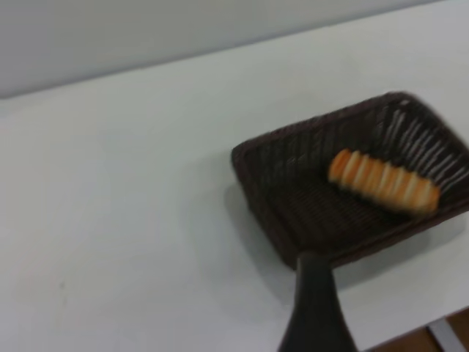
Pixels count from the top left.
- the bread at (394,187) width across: 0.05 metres.
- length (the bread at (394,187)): 0.14 metres.
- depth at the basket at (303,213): 0.61 metres.
